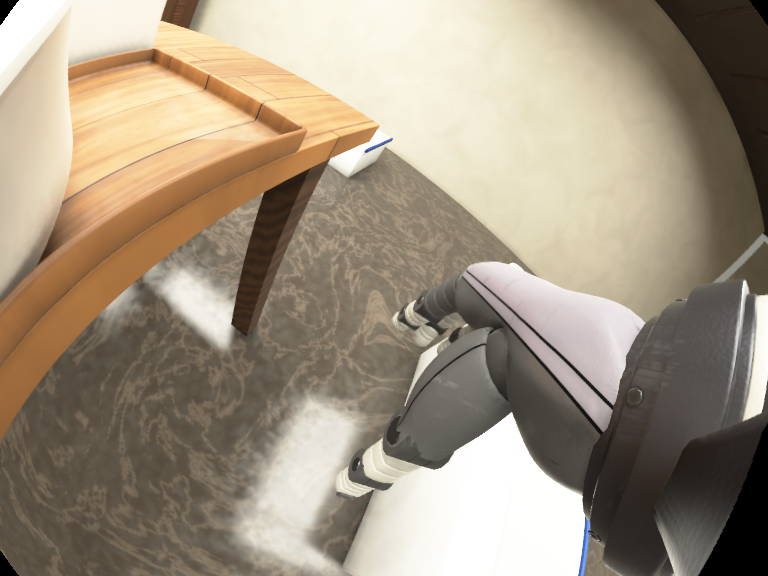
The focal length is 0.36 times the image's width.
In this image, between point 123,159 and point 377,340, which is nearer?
point 123,159

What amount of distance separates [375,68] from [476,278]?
321.8 centimetres

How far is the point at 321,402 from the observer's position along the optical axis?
997 mm

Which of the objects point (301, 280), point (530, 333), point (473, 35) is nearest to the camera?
point (530, 333)

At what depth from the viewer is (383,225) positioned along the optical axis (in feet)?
6.25

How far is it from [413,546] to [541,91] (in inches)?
130.63

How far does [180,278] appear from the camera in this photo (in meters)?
0.93

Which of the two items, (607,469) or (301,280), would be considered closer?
(607,469)

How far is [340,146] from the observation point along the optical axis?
1.454ft

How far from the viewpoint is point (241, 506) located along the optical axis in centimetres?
61.8

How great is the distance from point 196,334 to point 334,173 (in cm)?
154.9

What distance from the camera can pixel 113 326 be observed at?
2.191 ft

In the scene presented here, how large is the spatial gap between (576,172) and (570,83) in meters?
0.96

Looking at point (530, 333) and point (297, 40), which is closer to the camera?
point (530, 333)

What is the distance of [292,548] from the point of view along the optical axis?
1.977 ft

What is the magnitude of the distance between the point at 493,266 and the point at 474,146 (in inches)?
118.22

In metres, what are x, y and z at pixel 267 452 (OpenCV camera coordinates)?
(-0.394, 0.556, 0.779)

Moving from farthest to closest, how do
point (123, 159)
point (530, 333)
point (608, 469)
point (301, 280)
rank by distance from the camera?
1. point (301, 280)
2. point (123, 159)
3. point (530, 333)
4. point (608, 469)

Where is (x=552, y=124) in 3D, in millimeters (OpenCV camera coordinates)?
(1688, -1638, 2118)

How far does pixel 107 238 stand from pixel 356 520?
109.7 cm

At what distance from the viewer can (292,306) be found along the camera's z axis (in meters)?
1.17

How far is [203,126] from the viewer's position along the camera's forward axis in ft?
0.78

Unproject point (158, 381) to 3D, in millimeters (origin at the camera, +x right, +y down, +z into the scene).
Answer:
(-759, 315, 692)
